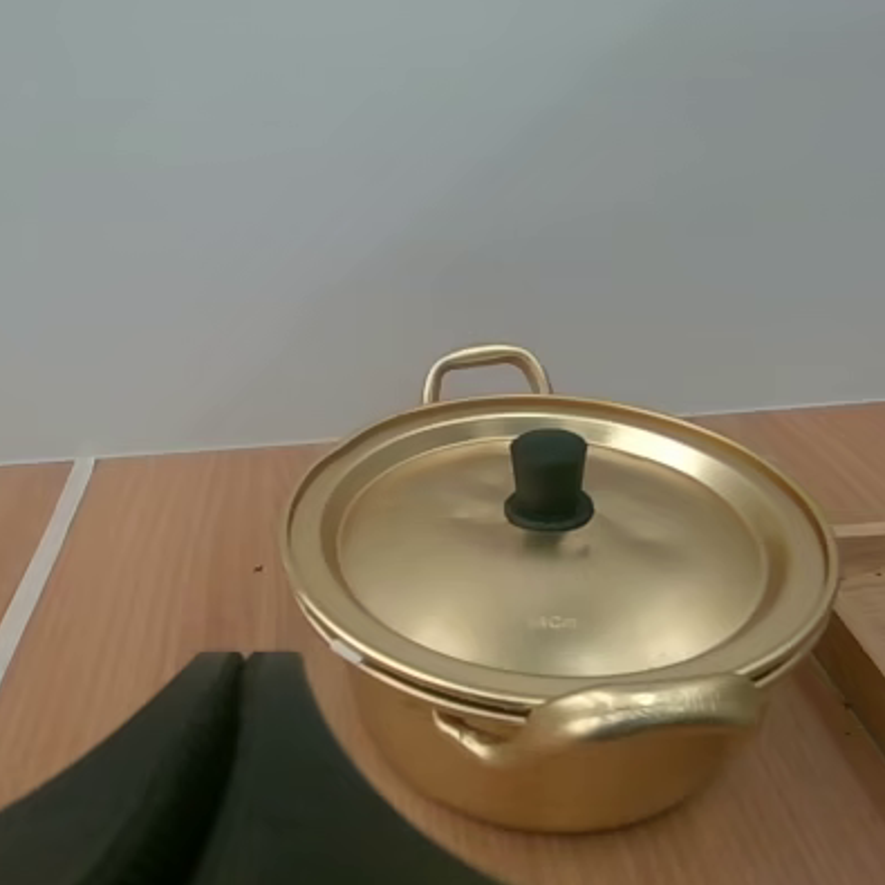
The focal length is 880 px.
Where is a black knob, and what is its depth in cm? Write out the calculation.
Position in the image: (550, 480)
Edge pixels: (548, 429), (548, 532)
Size in the image = 532 - 429 = 103 px
Actual size ≈ 3.2 cm
Distance from the camera = focal length * actual size / size in the image = 880 * 3.2 / 103 = 27.3 cm
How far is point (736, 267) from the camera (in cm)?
44.8
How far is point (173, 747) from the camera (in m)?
0.088
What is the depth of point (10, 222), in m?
0.431
